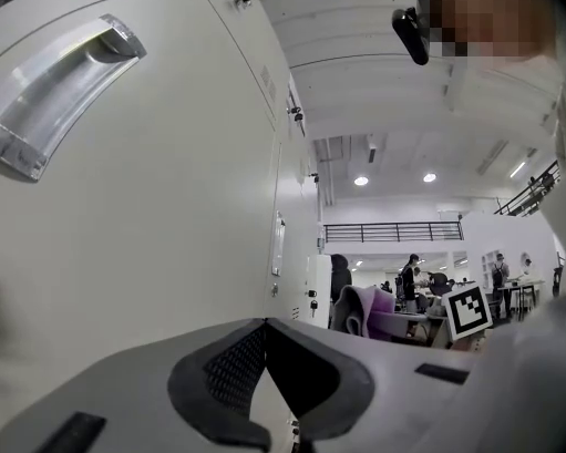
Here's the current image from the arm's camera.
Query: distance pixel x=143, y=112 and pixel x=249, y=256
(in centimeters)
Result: 16.2 cm.
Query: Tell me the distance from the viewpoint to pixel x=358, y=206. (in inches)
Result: 251.8 in.
